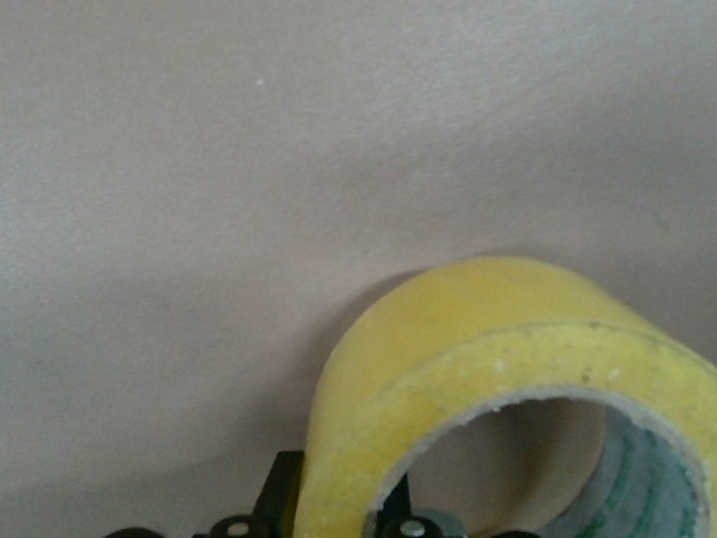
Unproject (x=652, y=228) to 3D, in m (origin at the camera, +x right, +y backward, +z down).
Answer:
(0.092, -0.178, -0.013)

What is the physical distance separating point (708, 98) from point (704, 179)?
25 mm

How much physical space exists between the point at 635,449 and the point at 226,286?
4.78 inches

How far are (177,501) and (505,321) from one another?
0.118m

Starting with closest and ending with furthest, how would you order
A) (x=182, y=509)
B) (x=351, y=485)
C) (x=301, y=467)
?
(x=351, y=485), (x=301, y=467), (x=182, y=509)

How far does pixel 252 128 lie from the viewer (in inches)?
6.46

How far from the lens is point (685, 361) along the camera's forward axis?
11.1cm

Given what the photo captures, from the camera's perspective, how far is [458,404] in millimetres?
114

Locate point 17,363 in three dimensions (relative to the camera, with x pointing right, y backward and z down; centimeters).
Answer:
(-9.5, -16.1, 2.6)

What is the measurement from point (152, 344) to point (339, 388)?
0.208 ft

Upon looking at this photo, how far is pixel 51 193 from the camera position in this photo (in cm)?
15.8

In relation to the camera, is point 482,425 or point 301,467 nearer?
point 301,467

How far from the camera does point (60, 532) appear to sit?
0.168 metres

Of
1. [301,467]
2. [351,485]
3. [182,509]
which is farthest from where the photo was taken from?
[182,509]

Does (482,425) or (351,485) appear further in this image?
(482,425)

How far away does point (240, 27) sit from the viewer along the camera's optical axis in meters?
0.161

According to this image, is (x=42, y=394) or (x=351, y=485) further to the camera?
(x=42, y=394)

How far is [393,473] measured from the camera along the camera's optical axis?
0.118 metres

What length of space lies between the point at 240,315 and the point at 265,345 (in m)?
0.012

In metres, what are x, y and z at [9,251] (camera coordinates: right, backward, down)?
(-0.094, -0.158, -0.005)

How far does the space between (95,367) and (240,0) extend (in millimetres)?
110

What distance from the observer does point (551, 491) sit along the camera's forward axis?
0.175 metres

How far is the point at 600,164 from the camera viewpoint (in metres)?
0.178
